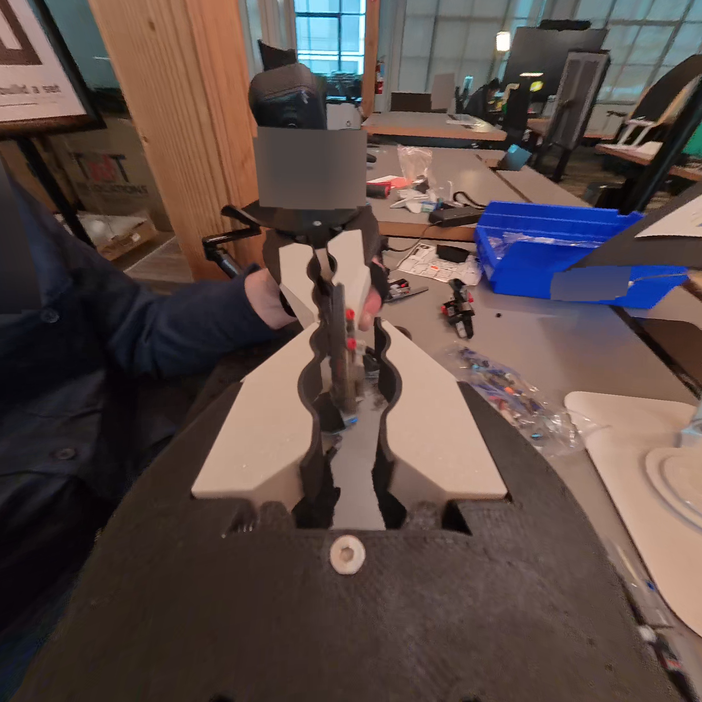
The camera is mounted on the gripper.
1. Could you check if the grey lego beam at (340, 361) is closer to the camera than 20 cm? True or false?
true
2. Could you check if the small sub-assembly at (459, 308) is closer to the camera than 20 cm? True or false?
false
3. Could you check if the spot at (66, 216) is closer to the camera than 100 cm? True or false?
true
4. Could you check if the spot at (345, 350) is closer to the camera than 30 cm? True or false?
true
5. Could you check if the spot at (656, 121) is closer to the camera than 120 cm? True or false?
false
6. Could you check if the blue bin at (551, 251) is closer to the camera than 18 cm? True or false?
false
